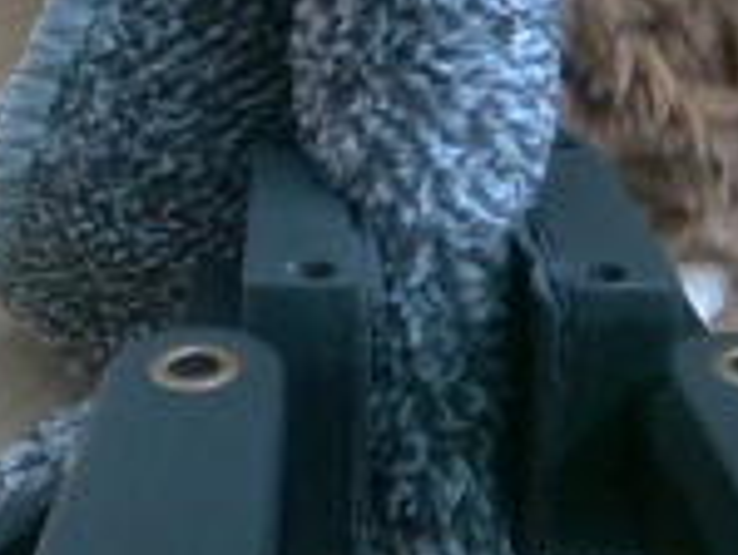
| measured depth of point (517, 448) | 8.9cm |
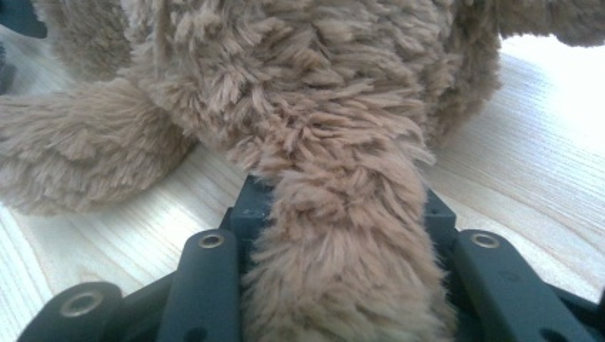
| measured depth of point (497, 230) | 12.3cm |
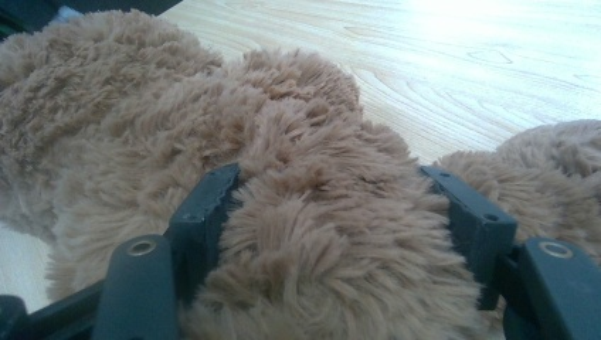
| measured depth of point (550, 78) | 20.8cm |
